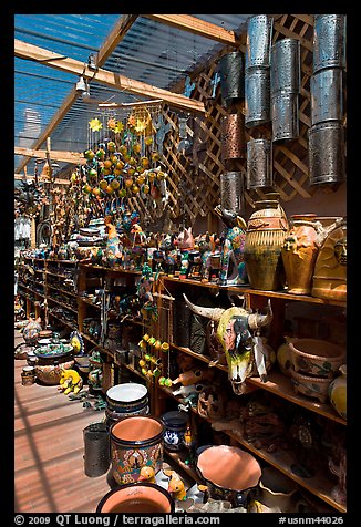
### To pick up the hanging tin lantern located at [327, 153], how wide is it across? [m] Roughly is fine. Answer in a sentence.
I'd put it at 0.2m.

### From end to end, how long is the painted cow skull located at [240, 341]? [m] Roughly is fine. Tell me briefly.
About 0.6m.

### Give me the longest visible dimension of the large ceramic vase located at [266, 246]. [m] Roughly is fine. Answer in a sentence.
It comes to about 0.4m.

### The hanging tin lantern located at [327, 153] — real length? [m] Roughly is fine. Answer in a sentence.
I'd guess 0.3m.

